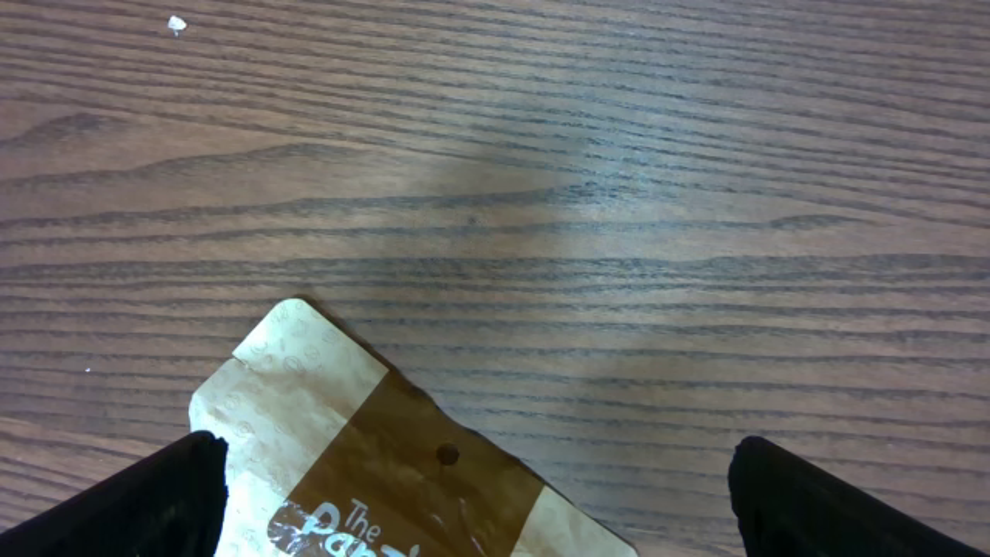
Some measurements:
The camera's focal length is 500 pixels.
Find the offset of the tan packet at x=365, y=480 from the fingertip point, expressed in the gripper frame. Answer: The fingertips need to go 3.9 cm to the left, 5.3 cm down and 4.5 cm forward.
